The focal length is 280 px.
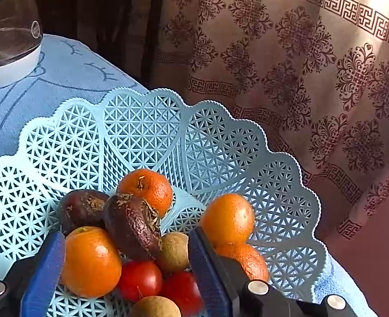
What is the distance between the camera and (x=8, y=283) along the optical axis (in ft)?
0.21

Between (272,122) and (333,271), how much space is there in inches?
25.27

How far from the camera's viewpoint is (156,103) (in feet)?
0.77

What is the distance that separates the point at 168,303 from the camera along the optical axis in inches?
5.23

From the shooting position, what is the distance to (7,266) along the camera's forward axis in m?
0.11

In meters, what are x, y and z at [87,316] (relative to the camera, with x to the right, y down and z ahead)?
(-0.055, 0.088, 0.128)

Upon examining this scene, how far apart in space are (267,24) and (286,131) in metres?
0.28

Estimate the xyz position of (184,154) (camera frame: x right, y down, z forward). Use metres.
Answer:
(-0.009, -0.004, 0.242)

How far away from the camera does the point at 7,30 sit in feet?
0.84

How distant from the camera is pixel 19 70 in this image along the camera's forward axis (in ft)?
0.95

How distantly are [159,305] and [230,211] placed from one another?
0.08 m

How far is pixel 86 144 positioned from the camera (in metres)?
0.21

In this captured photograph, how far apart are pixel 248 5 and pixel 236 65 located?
0.20m

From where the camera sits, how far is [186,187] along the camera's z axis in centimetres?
23.6

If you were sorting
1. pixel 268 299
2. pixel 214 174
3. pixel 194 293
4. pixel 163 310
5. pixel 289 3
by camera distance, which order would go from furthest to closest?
pixel 289 3, pixel 214 174, pixel 194 293, pixel 163 310, pixel 268 299

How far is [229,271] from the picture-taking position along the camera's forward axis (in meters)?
0.09

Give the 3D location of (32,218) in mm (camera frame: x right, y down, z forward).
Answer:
(-102, 39, 153)

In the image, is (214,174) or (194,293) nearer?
(194,293)

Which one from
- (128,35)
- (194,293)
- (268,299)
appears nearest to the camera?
(268,299)

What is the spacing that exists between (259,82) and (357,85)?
1.041 ft

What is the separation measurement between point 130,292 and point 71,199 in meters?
0.07

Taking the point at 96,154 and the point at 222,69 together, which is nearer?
the point at 96,154

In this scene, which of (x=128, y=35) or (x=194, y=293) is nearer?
(x=194, y=293)
